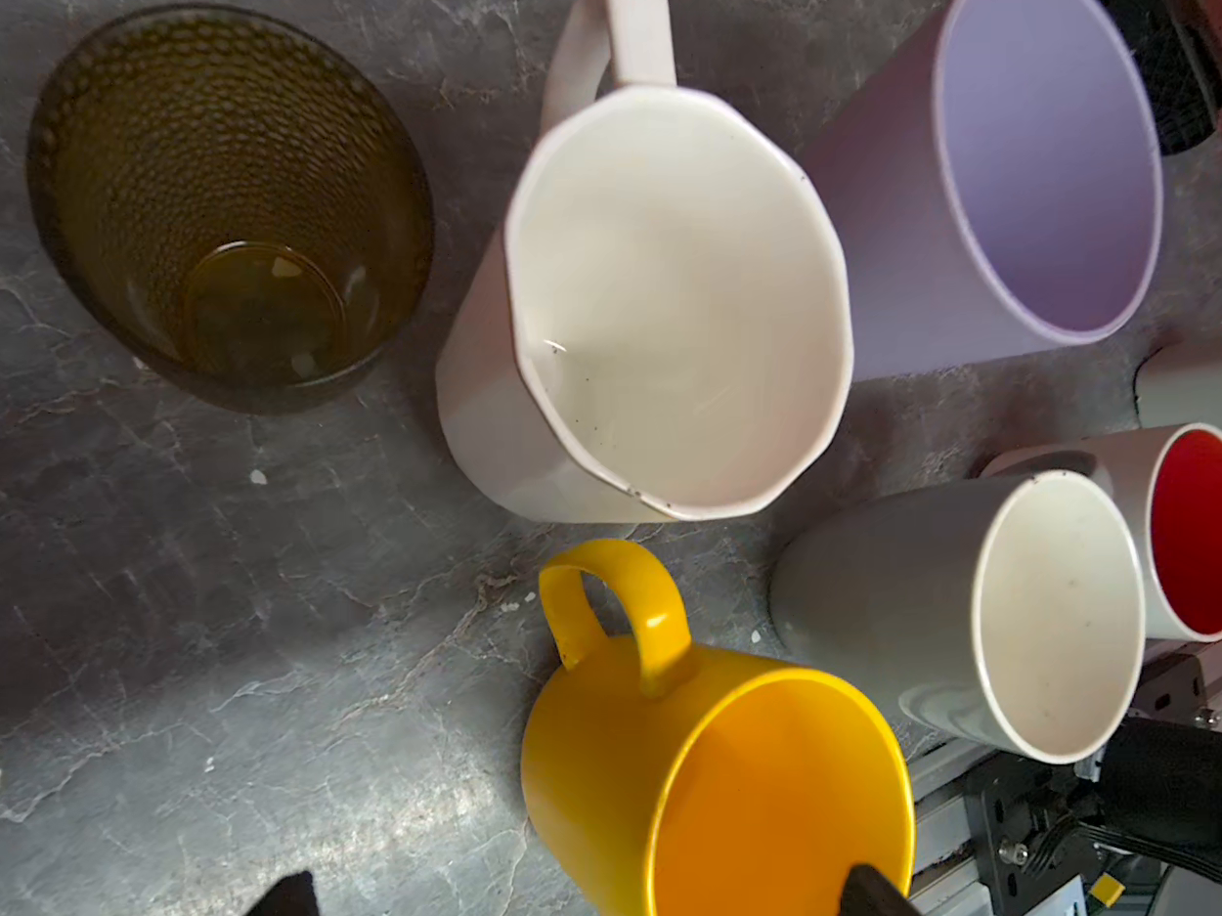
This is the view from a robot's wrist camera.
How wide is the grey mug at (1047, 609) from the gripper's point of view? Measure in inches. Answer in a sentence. The estimated width of the grey mug at (1047, 609) is 3.0 inches.
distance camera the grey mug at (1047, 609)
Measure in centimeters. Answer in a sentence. Measured from the camera, the grey mug at (1047, 609) is 22.4 centimeters away.
